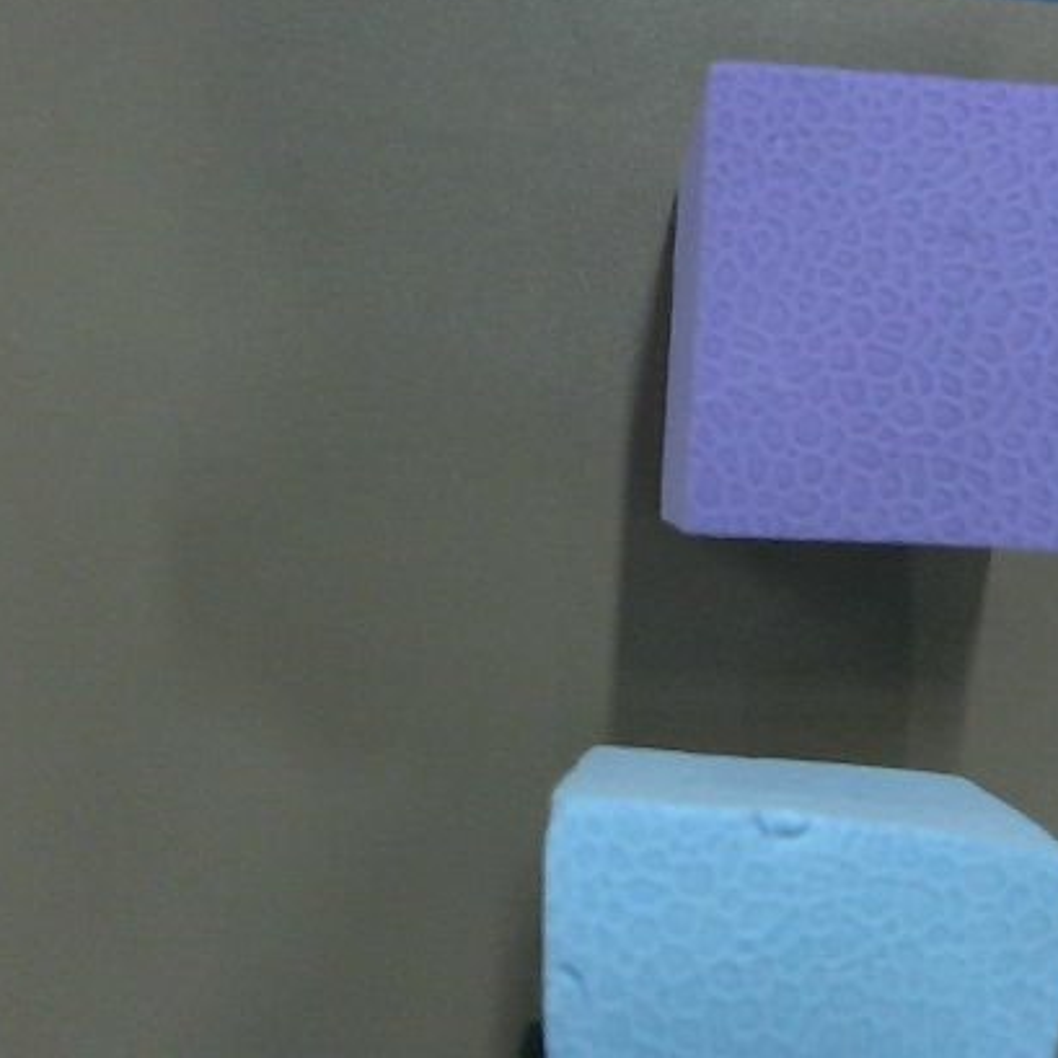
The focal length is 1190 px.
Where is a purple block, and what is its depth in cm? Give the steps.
Pixel: (914, 334)
Edges: (904, 541), (926, 79)
Apparent size = sqrt((926 - 904)^2 + (541 - 79)^2) = 463 px
True size ≈ 6.0 cm
Distance = focal length * true size / apparent size = 1190 * 6.0 / 463 = 15.4 cm
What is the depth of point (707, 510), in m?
0.15
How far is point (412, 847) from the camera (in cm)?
20.8
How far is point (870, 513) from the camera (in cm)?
15.2
